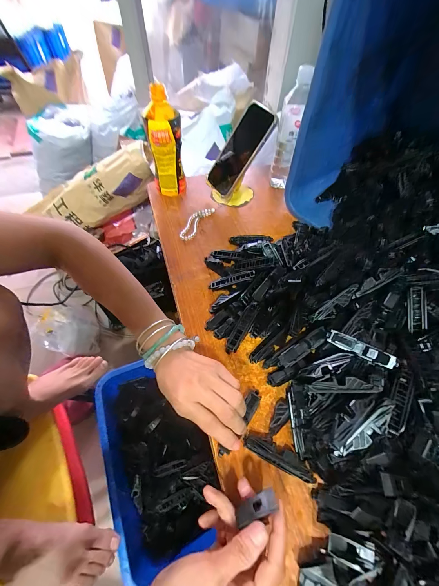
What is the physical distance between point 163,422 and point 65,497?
9.51 inches

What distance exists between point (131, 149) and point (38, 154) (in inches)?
28.95

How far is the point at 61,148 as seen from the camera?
108.3 centimetres

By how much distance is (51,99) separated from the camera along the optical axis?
1167mm

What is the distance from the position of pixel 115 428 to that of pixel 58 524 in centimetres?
21.8

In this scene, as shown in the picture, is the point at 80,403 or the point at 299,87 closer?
the point at 299,87

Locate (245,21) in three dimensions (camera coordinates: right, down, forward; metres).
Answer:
(0.132, -1.374, 1.226)

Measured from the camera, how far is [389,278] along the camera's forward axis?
1.123 feet

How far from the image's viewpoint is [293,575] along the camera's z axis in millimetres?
224

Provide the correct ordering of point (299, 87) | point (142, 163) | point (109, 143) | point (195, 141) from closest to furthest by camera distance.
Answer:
point (299, 87)
point (142, 163)
point (195, 141)
point (109, 143)

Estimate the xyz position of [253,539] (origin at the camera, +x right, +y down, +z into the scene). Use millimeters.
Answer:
(28, 204, 200)

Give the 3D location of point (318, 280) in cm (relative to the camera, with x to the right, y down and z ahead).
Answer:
(14.4, -1.8, 35.2)

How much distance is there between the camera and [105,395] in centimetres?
60.8

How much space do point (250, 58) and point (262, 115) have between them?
3.944 feet

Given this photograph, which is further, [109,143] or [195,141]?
[109,143]

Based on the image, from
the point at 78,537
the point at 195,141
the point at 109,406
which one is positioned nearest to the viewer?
the point at 78,537

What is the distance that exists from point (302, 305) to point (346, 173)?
0.39m

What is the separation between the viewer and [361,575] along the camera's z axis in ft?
0.72

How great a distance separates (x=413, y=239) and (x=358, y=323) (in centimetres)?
20.0

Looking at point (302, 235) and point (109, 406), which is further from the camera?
point (109, 406)

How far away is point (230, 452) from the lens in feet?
0.90

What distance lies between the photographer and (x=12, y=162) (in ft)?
5.90

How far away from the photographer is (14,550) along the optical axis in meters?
0.32
